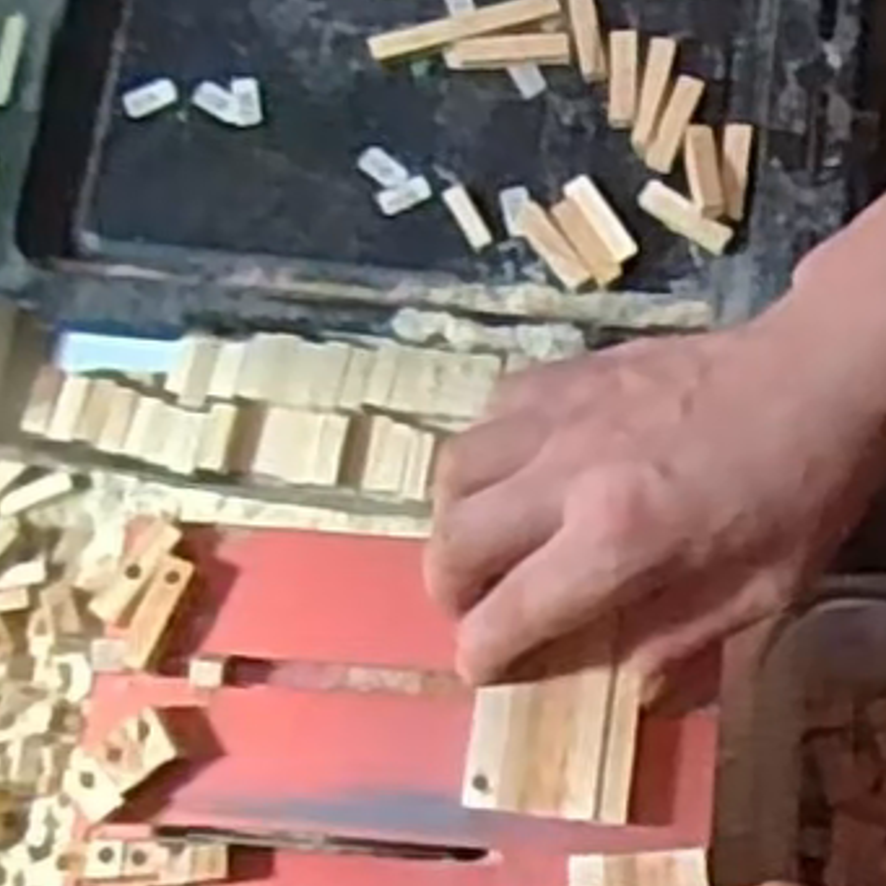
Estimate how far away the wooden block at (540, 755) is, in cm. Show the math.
Opposite edges: (466, 744), (637, 744)
Real span ≈ 5.1 cm
Span in the image = 637 - 466 = 171 px
Focal length ≈ 1620 px
Depth = focal length * real span / span in the image = 1620 * 5.1 / 171 = 48.3 cm
